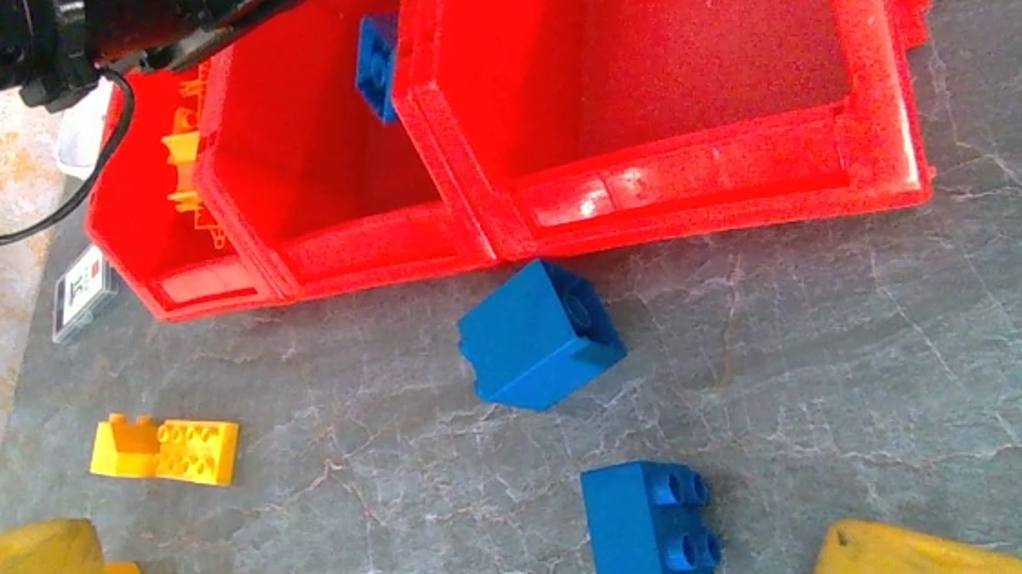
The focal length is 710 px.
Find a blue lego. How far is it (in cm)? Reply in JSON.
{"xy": [380, 29], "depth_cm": 31.5}
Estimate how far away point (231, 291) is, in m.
0.345
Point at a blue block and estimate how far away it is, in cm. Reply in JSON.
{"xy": [542, 338], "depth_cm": 21.8}
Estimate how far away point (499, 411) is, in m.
0.262
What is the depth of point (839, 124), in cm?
16.2
